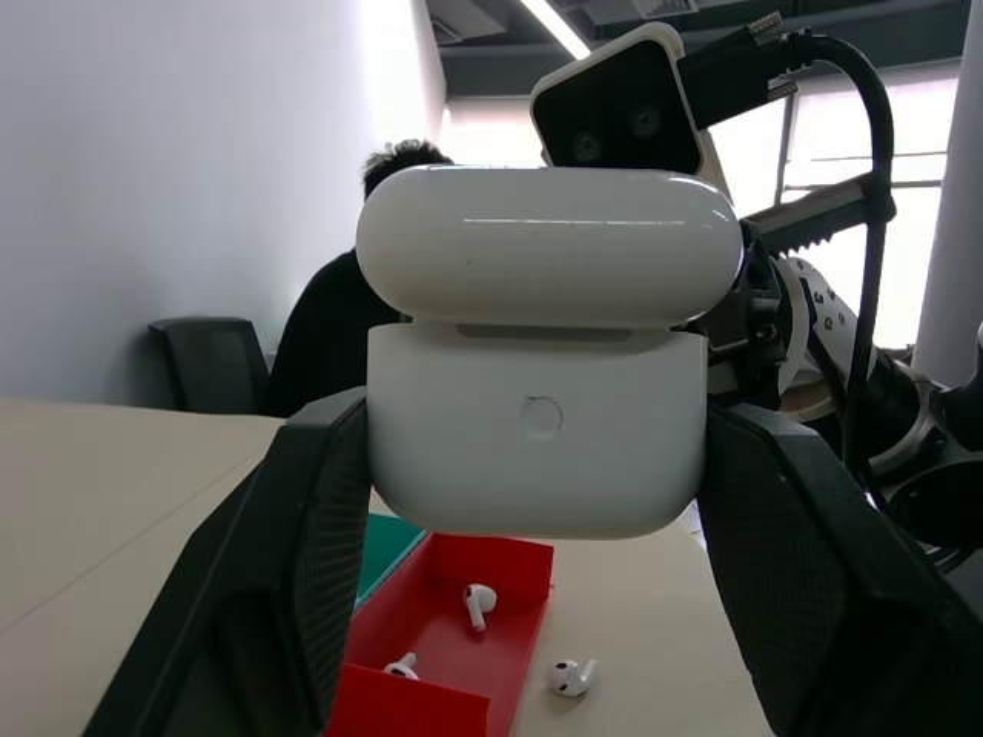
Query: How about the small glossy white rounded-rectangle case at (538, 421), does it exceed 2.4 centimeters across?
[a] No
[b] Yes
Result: b
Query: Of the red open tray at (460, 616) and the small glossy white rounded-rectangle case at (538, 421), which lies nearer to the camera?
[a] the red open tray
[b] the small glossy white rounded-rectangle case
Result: b
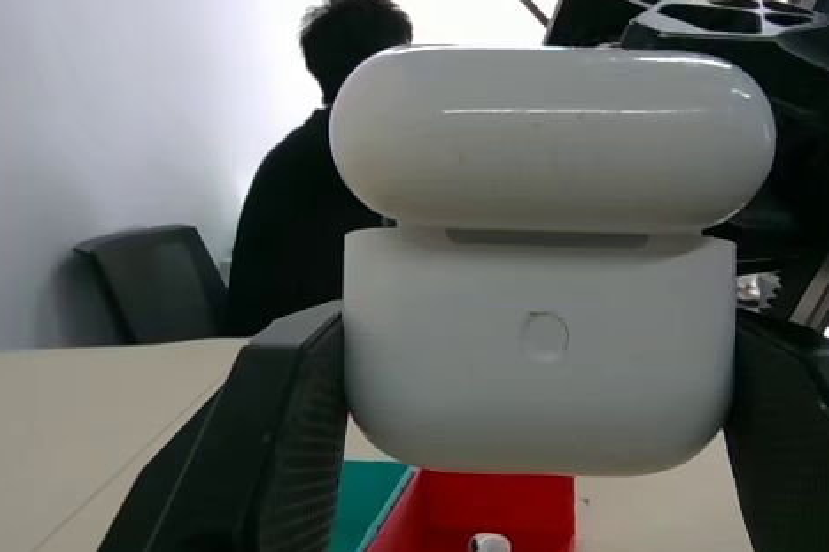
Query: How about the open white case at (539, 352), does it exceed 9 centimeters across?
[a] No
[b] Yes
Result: a
